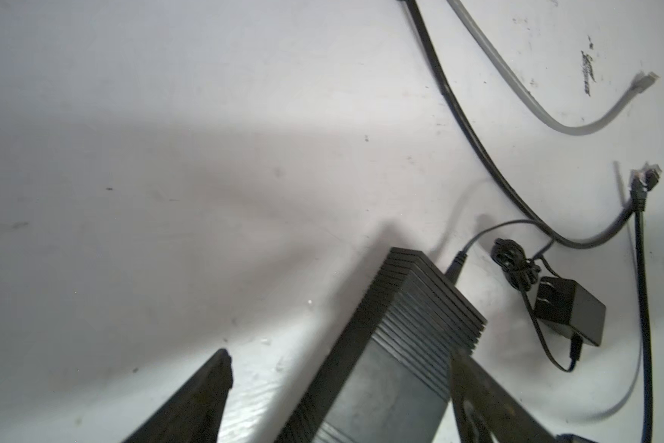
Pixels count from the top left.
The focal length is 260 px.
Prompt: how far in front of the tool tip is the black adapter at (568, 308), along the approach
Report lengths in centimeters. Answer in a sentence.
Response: The forward offset of the black adapter at (568, 308) from the gripper's fingertips along the tool axis is 8.2 cm.

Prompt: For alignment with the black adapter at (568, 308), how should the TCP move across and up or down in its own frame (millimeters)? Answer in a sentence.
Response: Move the gripper 180 mm to the right and 63 mm down.

